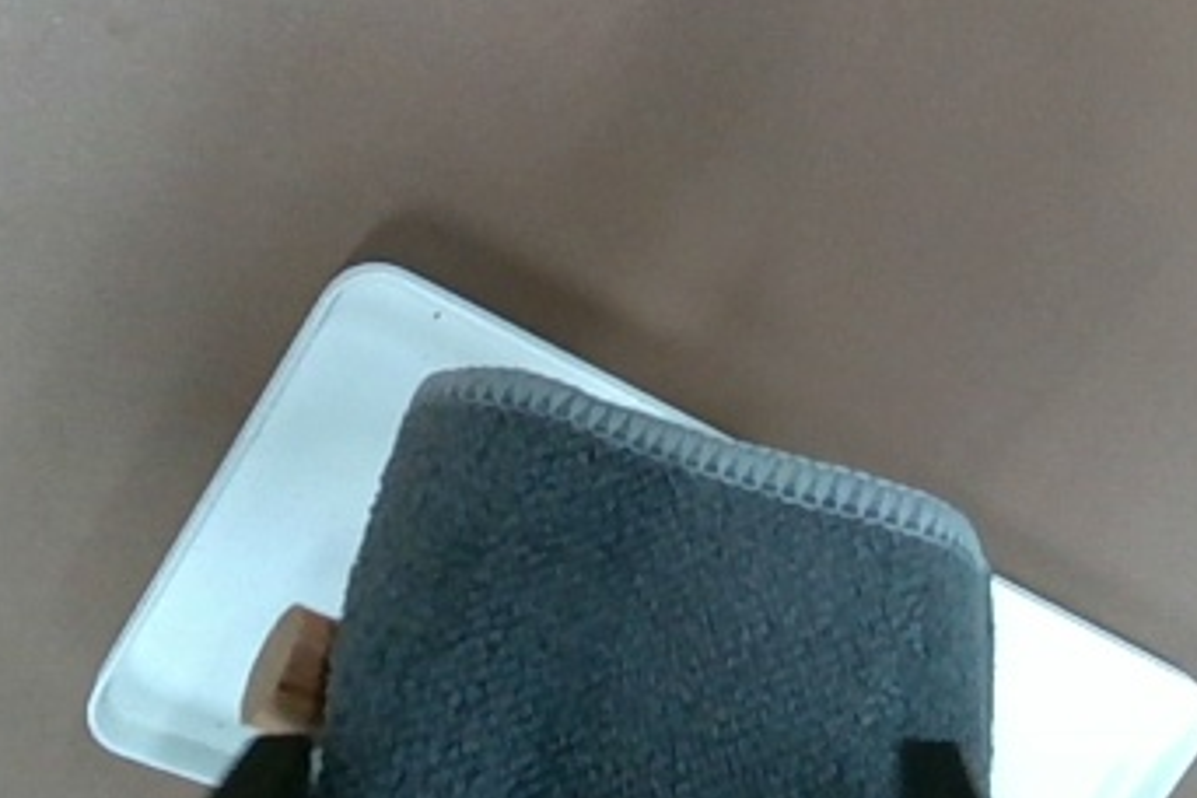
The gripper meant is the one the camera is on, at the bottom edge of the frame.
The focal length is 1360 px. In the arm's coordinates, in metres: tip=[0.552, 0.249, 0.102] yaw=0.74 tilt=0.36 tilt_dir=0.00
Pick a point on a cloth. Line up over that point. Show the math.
Cloth: pixel (649, 649)
Going straight down, the gripper lands at: (608, 793)
Offset right in the picture ≈ 0.005 m
Offset up in the picture ≈ 0.022 m
Picture right, in the arm's axes = (cos(yaw), sin(yaw)) = (cos(0.74), sin(0.74)) = (0.738, 0.674)
Picture up, in the arm's axes = (-sin(yaw), cos(yaw)) = (-0.674, 0.738)
Move = offset right × picture right + offset up × picture up = 0.005 × (0.738, 0.674) + 0.022 × (-0.674, 0.738) = (-0.011, 0.020) m
New position = tip + move = (0.552, 0.249) + (-0.011, 0.020) = (0.541, 0.269) m
Length of the move = √((-0.011)² + 0.020²) = 0.023 m
Lined up already (within 0.02 m)? 0.023 ≥ 0.02, so no
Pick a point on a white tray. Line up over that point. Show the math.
White tray: pixel (1097, 722)
Going straight down, the gripper lands at: (608, 793)
Offset right in the picture ≈ 0.138 m
Offset up in the picture ≈ -0.095 m (measured parallel to the ground, though from here the point appears above the landing spot)
Picture right, in the arm's axes = (cos(yaw), sin(yaw)) = (cos(0.74), sin(0.74)) = (0.738, 0.674)
Picture up, in the arm's axes = (-sin(yaw), cos(yaw)) = (-0.674, 0.738)
Move = offset right × picture right + offset up × picture up = 0.138 × (0.738, 0.674) + (-0.095) × (-0.674, 0.738) = (0.166, 0.023) m
New position = tip + move = (0.552, 0.249) + (0.166, 0.023) = (0.718, 0.272) m
Length of the move = √(0.166² + 0.023²) = 0.168 m
Lined up already (within 0.02 m)? 0.168 ≥ 0.02, so no
